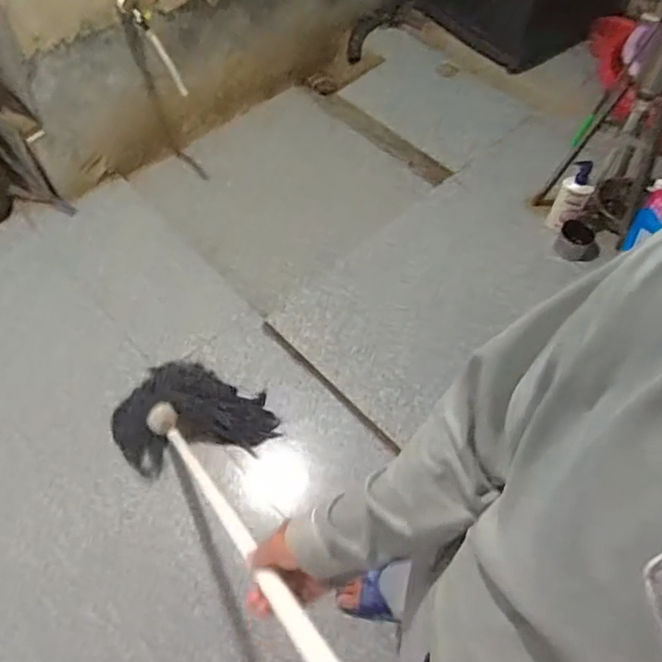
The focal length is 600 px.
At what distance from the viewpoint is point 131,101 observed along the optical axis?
1.91m

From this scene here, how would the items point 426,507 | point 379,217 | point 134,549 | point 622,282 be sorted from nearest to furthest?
1. point 622,282
2. point 426,507
3. point 134,549
4. point 379,217

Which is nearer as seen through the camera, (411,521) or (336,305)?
(411,521)

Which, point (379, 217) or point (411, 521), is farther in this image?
point (379, 217)

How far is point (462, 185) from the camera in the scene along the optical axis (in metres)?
1.97

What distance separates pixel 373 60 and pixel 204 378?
5.037 ft

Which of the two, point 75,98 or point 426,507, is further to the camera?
point 75,98

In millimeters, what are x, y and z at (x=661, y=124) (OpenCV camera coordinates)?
(934, -584, 1696)

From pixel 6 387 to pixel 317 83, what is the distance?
162.5cm

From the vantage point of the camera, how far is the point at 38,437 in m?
1.59

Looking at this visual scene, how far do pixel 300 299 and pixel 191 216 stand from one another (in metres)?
0.59

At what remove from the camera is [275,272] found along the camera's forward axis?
1819mm

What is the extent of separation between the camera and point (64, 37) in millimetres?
1626

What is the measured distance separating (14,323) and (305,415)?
89.9cm

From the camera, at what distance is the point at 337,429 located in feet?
5.18

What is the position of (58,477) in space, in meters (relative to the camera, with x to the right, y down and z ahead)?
(-0.694, 0.374, 1.530)

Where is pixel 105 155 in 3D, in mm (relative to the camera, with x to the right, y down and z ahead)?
(-744, -579, 1983)

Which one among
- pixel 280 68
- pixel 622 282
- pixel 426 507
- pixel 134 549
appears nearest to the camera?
pixel 622 282

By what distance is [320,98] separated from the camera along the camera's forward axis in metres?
2.38

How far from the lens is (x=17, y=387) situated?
5.380ft

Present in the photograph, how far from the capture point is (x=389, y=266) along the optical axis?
1.85 m

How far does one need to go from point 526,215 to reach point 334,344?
0.78 meters

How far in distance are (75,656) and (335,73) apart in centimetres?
214.0
